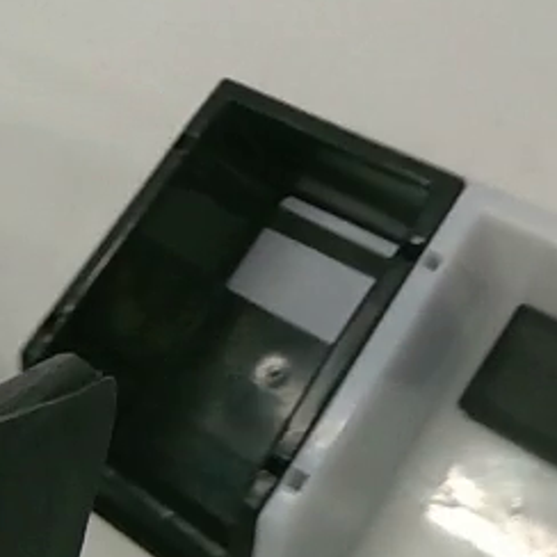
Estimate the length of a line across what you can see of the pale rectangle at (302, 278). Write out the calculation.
True size ≈ 3.3 cm
Endpoints: (282, 318), (315, 253)
Size in the image = √((315 - 282)² + (318 - 253)²) = 73 px
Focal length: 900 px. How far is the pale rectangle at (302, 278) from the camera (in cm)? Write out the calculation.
Distance = focal length × true size / size in the image = 900 × 3.3 / 73 = 40.7 cm
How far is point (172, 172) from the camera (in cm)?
35.7
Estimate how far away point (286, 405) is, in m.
0.38
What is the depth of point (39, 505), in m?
0.12
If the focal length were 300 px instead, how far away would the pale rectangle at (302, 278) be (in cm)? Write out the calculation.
Distance = focal length × true size / size in the image = 300 × 3.3 / 73 = 13.6 cm
